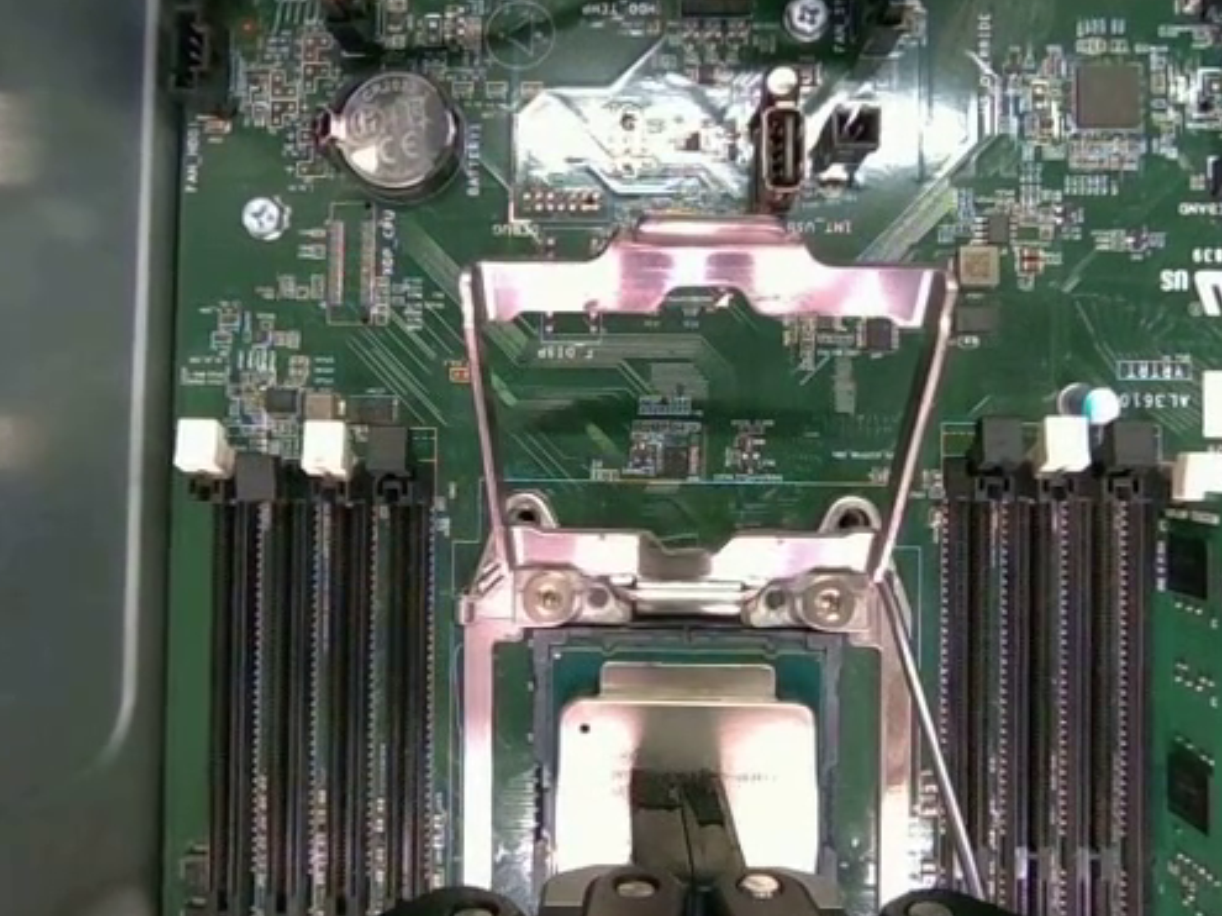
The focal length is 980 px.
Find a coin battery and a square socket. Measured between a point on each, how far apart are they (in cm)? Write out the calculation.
Coin battery: at (396, 129), depth ~ 16.5 cm
Square socket: at (546, 717), depth ~ 16.2 cm
Difference across the image ~ 10.2 cm
Depth difference = 16.5 - 16.2 = 0.3 cm
Straight-line distance = sqrt(difference across the image**2 + depth difference**2) = sqrt(10.2**2 + 0.3**2) = 10.2 cm
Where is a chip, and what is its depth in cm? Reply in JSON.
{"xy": [623, 764], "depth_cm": 15.8}
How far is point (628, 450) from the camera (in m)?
0.168
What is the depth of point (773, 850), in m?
0.154
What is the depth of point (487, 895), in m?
0.104
